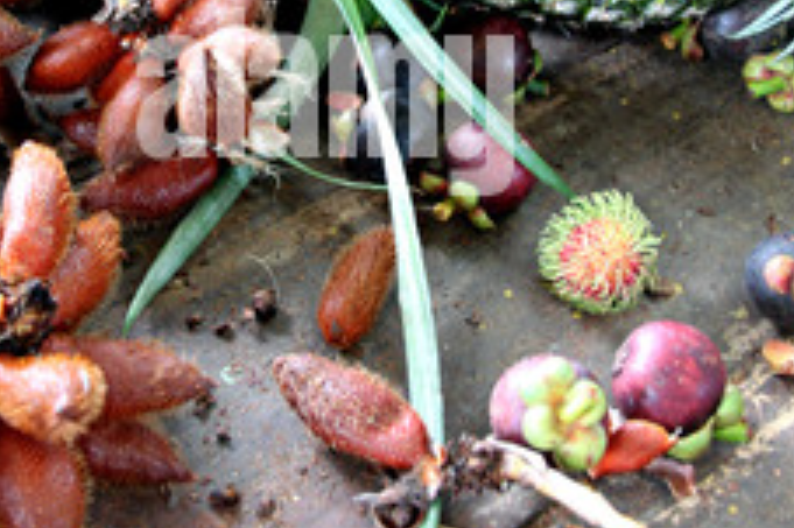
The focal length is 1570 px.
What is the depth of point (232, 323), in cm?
63.4
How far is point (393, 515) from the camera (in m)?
0.557
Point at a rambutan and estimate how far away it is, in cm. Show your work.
Location: (599, 253)
Edge pixels: (568, 302), (627, 197)
Size in the image = sqrt((627 - 568)^2 + (302 - 197)^2) = 120 px
True size ≈ 4.9 cm
Depth = focal length * true size / size in the image = 1570 * 4.9 / 120 = 64.1 cm
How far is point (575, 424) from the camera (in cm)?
55.9
